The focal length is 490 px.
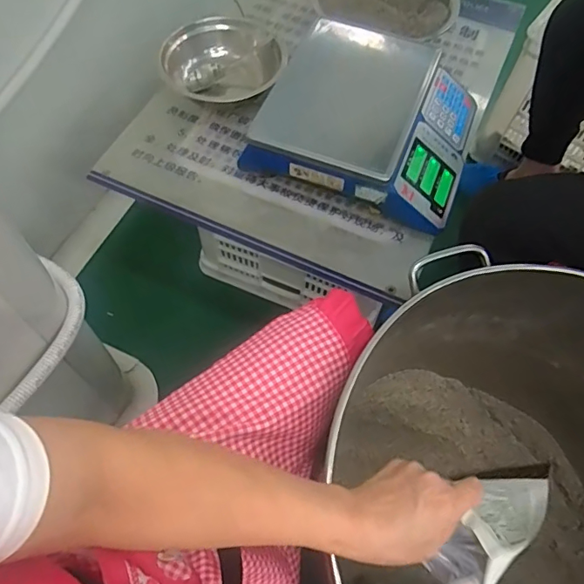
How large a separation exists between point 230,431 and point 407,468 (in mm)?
169

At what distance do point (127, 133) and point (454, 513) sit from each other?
2.571 feet

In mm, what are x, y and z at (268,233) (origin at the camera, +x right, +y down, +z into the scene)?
(-38, -94, 790)

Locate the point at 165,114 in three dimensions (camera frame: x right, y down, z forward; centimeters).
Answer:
(-22.8, -31.8, 88.7)

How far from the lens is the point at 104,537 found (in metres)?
0.319

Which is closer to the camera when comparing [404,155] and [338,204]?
[404,155]

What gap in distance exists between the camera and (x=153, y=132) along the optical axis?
34.19 inches

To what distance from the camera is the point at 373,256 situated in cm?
81.0

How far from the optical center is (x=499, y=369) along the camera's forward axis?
2.853ft

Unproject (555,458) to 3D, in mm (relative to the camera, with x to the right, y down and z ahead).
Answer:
(474, 300, 889)

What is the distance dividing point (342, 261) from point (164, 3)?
2.875 feet

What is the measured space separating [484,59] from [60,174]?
2.935ft

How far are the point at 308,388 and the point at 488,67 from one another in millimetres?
827

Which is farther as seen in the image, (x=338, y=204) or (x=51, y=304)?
(x=338, y=204)

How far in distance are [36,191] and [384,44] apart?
720 millimetres

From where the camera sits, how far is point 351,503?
403 millimetres

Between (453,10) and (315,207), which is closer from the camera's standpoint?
(315,207)

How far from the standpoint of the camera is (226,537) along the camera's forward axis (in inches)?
14.29

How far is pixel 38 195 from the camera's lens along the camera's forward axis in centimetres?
100.1

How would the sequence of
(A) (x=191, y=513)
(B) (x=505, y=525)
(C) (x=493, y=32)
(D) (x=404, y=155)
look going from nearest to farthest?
(A) (x=191, y=513) → (B) (x=505, y=525) → (D) (x=404, y=155) → (C) (x=493, y=32)

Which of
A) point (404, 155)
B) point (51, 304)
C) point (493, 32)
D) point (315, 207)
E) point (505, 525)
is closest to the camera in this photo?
point (505, 525)

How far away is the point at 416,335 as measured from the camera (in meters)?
0.689

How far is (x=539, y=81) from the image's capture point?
0.966 metres
